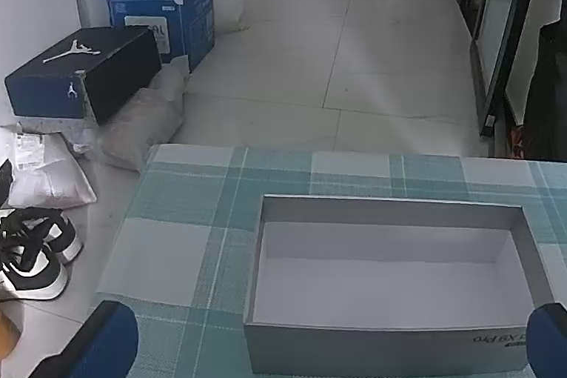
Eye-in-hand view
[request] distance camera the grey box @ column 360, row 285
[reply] 315 millimeters
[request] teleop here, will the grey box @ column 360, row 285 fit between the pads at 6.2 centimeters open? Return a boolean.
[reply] false
